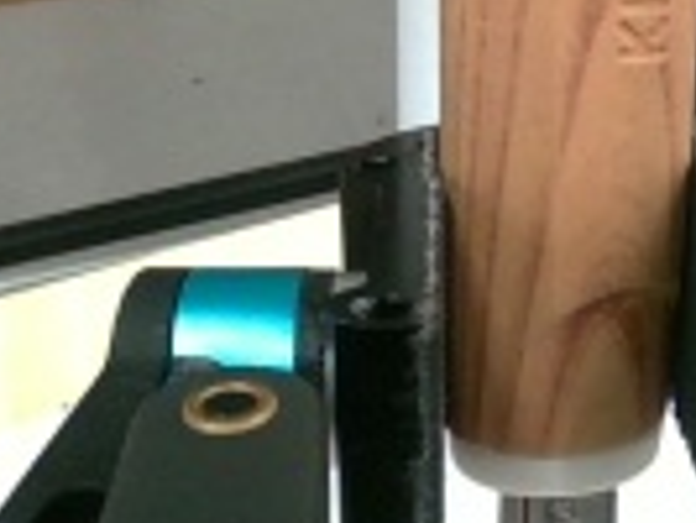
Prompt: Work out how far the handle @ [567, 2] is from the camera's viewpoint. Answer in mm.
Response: 89 mm

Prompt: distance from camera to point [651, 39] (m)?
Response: 0.091 m

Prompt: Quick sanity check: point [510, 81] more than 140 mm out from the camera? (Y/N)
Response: N

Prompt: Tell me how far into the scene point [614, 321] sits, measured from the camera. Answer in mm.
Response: 96 mm

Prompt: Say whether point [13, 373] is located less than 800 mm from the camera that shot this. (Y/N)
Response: Y

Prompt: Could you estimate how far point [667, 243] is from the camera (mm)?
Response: 96 mm

